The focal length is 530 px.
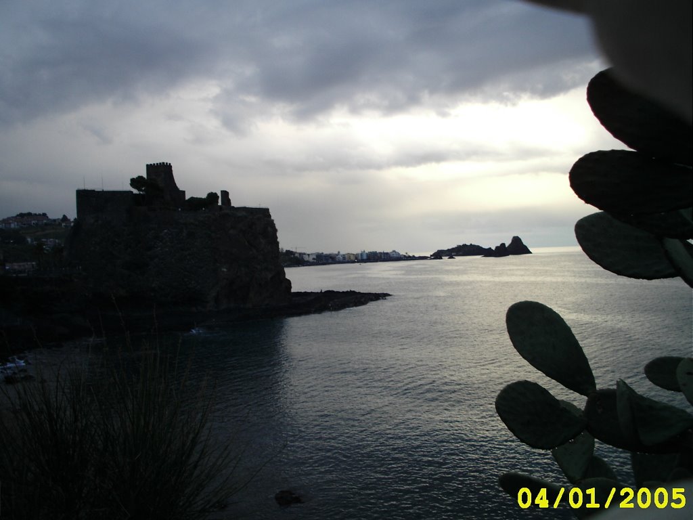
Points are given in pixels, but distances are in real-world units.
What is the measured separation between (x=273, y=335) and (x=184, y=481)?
90.7 ft

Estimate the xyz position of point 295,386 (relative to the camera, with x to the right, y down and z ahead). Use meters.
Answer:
(-1.86, 4.62, 19.14)

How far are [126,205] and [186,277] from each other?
667cm

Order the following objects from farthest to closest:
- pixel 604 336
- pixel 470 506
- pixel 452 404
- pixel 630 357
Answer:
pixel 604 336
pixel 630 357
pixel 452 404
pixel 470 506

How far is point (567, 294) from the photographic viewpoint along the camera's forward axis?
49281mm

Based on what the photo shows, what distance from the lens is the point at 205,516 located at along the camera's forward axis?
5.85 metres

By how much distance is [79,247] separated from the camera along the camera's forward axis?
36.8m

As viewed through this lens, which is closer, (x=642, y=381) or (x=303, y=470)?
(x=303, y=470)

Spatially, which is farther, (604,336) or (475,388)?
(604,336)

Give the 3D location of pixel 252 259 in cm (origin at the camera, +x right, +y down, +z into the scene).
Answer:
(-770, -3, 4291)

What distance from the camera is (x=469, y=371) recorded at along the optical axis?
2066 centimetres

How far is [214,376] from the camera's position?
68.4ft

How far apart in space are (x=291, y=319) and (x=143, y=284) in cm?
1097

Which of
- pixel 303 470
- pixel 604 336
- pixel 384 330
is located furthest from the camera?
pixel 384 330

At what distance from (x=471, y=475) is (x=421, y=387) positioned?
7.23 m

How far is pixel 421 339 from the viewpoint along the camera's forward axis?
28.2m

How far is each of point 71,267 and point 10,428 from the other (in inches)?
1430

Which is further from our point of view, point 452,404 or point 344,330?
point 344,330

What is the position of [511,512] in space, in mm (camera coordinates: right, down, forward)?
(3104, 4761, 9906)

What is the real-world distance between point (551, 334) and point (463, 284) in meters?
66.8

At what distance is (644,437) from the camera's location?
2.04 m

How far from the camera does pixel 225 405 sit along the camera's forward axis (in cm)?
1656

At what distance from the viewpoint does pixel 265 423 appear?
1510cm
